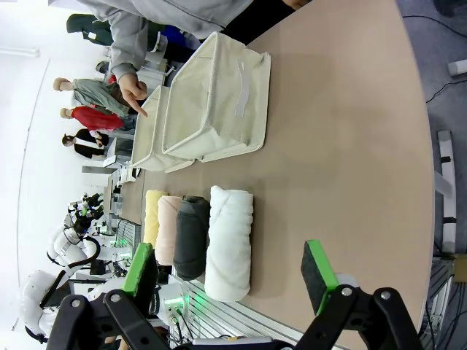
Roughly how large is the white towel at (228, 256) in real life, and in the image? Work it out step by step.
Actual size ≈ 21.0 cm
Edges: (226, 301), (233, 189)
Size in the image = sqrt((233 - 226)^2 + (301 - 189)^2) = 112 px
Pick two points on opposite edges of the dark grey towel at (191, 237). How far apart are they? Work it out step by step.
Actual size ≈ 21.0 cm
Edges: (188, 279), (194, 196)
Size in the image = sqrt((194 - 188)^2 + (279 - 196)^2) = 83 px
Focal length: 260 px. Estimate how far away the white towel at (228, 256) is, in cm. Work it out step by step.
Depth = focal length * actual size / size in the image = 260 * 21.0 / 112 = 48.8 cm
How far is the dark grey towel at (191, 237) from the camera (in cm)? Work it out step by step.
Depth = focal length * actual size / size in the image = 260 * 21.0 / 83 = 65.8 cm
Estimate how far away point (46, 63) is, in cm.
399.0
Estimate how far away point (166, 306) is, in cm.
100.1
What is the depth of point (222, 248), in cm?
46.2
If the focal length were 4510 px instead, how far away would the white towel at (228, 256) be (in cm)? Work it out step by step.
Depth = focal length * actual size / size in the image = 4510 * 21.0 / 112 = 845.6 cm
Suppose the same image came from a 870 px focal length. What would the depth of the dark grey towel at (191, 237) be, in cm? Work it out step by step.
Depth = focal length * actual size / size in the image = 870 * 21.0 / 83 = 220.1 cm
